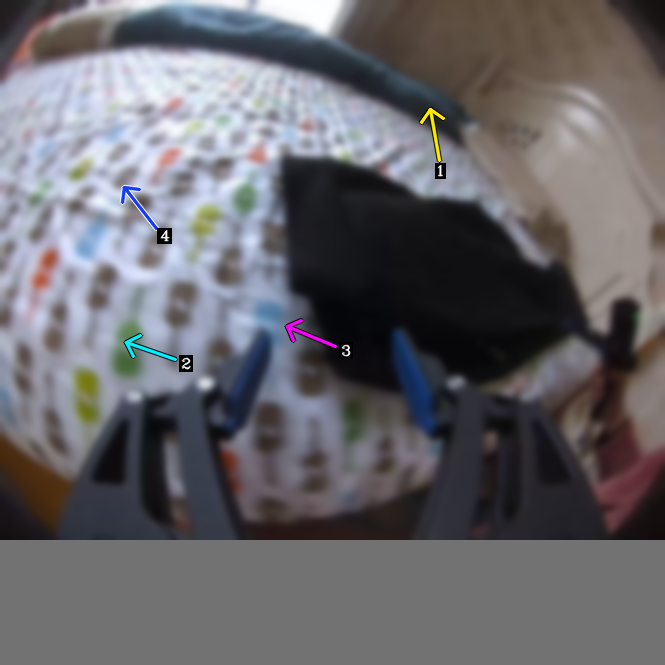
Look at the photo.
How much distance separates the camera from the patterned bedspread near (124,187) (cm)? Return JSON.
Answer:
{"answer_cm": 13.2}
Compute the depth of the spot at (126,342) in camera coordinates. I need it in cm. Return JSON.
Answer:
{"answer_cm": 9.2}
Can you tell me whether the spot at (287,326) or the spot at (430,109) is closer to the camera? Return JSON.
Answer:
{"answer": "spot at (287,326)"}
